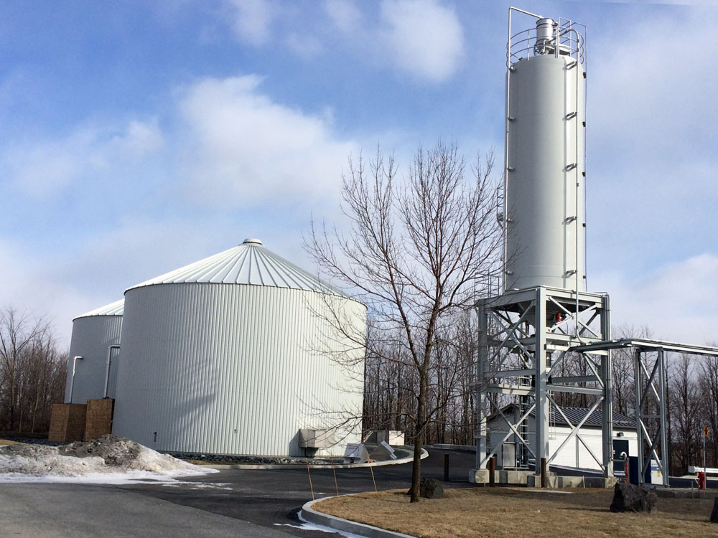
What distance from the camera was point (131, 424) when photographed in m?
33.4

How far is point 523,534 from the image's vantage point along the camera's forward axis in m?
10.4

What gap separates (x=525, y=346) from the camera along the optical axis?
79.5 ft

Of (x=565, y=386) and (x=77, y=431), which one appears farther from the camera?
(x=77, y=431)

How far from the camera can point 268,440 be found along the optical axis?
3148 centimetres

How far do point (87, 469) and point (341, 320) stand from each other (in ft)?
47.8

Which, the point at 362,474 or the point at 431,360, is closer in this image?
the point at 431,360

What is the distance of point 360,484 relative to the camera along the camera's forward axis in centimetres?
2114

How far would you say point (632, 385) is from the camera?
202 feet

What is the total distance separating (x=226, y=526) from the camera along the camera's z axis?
11219 mm

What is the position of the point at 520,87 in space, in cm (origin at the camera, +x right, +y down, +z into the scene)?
(594, -665, 2481)

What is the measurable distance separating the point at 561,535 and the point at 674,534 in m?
1.84

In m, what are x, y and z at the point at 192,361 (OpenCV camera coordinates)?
(-7.92, 4.38, 32.09)

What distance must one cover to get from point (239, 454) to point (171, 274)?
10.8 metres

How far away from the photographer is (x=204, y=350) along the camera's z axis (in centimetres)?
3209

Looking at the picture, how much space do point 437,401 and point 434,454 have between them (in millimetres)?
27429

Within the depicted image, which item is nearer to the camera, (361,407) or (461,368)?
(461,368)

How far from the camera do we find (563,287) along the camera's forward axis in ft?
76.0

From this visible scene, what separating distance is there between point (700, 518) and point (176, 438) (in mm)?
24264

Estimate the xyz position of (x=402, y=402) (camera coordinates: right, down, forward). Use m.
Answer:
(1.06, 3.26, 16.48)

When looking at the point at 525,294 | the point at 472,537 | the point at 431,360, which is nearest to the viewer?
the point at 472,537

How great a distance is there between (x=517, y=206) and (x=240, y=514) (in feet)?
49.4

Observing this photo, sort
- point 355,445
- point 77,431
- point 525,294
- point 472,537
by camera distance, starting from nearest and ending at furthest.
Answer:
point 472,537 → point 525,294 → point 355,445 → point 77,431
